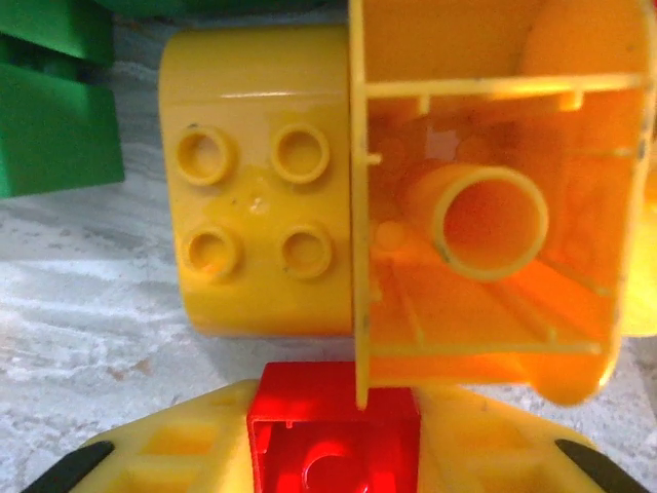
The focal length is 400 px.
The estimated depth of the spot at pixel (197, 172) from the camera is 2.7 in.
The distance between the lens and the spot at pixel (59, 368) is 3.9 in.
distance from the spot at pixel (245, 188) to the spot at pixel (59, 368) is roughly 3.0 in
